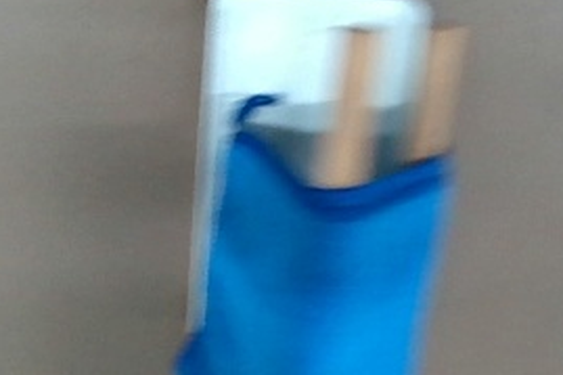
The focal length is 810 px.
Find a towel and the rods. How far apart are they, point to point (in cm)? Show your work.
Towel: pixel (325, 321), depth ≈ 30.8 cm
Rods: pixel (361, 93), depth ≈ 28.4 cm
Gap in the image plane ≈ 8.5 cm
Depth gap = 30.8 - 28.4 = 2.4 cm
Distance = √(gap in the image plane² + depth gap²) = √(8.5² + 2.4²) = 8.8 cm
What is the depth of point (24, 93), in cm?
38.2
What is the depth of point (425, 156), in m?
0.330
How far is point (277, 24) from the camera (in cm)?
39.7
